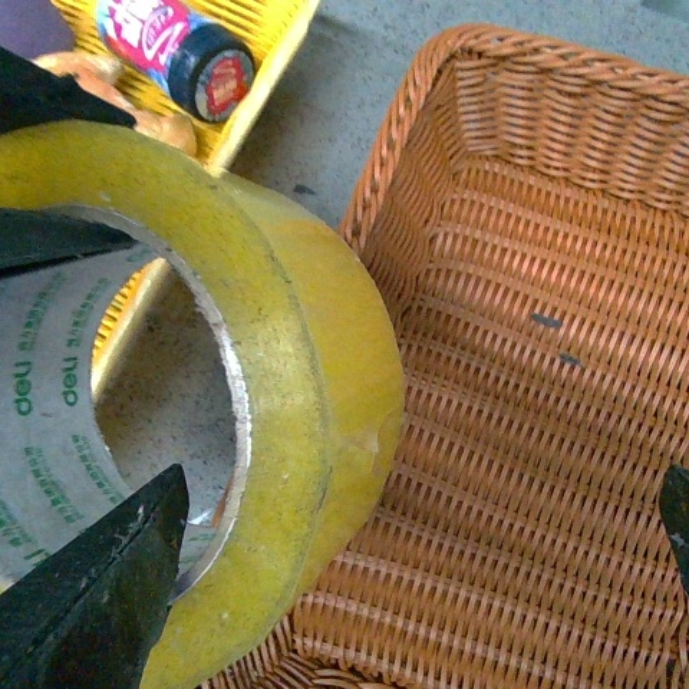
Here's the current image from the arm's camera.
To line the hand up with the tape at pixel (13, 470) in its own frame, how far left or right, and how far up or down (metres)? 0.095 metres to the left / 0.025 metres down.
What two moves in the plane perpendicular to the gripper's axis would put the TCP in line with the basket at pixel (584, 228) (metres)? 0.110 metres to the right / 0.028 metres down.
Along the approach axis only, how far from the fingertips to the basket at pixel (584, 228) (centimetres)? 22.7 centimetres.
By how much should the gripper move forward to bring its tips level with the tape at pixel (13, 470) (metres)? 0.030 metres.
